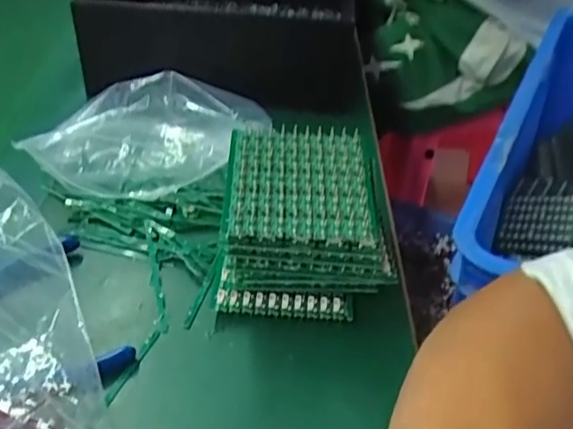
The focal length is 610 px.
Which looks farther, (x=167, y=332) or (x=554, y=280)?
(x=167, y=332)

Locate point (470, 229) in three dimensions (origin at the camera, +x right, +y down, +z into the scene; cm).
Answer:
(15.2, 1.2, 50.1)

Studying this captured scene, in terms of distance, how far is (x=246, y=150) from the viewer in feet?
1.207

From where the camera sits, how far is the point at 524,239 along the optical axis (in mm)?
687

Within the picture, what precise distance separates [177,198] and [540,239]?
17.45 inches

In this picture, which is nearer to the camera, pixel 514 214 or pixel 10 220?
pixel 10 220

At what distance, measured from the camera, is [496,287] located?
1.087ft

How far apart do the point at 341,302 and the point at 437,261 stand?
0.591m

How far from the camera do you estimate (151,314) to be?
36.1cm

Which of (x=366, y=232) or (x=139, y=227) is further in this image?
(x=139, y=227)

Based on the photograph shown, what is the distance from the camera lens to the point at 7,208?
0.343 meters

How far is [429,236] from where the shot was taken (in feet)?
3.405

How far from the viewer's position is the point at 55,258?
0.333 meters

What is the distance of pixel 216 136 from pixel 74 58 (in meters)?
0.173

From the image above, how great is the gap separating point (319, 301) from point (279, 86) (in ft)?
1.623

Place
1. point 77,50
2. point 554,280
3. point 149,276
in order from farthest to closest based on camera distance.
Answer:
1. point 77,50
2. point 149,276
3. point 554,280

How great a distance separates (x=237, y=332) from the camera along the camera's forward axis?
35.1 cm

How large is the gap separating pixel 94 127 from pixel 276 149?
0.153m

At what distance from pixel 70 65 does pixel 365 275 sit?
34.5 cm

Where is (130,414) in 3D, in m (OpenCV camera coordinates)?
(-0.079, 0.102, 0.310)

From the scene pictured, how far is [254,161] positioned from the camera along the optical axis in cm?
36.0

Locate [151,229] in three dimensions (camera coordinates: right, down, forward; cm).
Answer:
(-8.9, 1.0, 40.4)

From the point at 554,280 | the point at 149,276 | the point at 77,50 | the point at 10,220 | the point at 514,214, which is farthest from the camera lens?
the point at 514,214
